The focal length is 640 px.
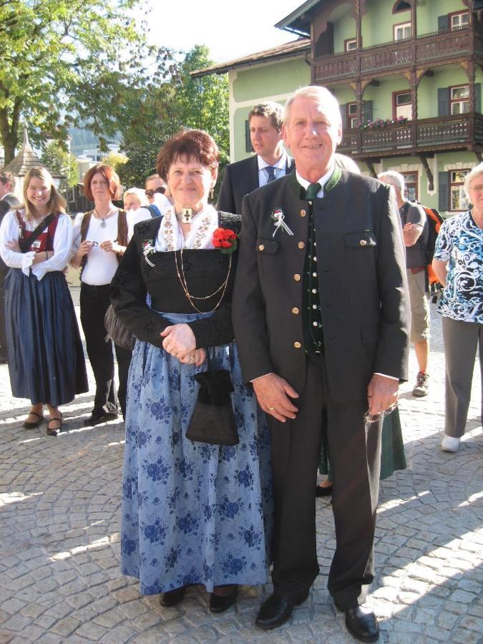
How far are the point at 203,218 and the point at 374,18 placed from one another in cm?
2602

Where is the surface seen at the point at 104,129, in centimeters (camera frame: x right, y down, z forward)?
(-404, -571, 1898)

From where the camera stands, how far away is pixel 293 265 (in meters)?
2.76

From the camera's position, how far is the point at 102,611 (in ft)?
10.0

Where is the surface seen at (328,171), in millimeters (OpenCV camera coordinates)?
(375, -653, 2779)

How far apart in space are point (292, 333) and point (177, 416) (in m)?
0.71

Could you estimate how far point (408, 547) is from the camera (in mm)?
3590

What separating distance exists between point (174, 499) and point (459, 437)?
9.45 ft

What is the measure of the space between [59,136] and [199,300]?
17578mm

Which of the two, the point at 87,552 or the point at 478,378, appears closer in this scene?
the point at 87,552

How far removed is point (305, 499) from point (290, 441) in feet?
0.93

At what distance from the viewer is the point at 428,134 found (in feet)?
76.7

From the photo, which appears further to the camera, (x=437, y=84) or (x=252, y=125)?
(x=437, y=84)

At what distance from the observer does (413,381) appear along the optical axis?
23.3 feet

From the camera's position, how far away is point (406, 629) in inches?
112

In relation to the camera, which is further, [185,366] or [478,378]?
[478,378]

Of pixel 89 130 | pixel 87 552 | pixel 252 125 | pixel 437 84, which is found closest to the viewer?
pixel 87 552

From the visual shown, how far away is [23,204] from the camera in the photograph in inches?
225

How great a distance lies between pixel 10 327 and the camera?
226 inches

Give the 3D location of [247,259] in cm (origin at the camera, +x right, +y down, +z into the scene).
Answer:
(3, -28, 287)

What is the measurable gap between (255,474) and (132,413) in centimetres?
65

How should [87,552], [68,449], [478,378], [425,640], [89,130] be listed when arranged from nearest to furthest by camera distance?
[425,640]
[87,552]
[68,449]
[478,378]
[89,130]

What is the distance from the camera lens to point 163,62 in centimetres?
1900
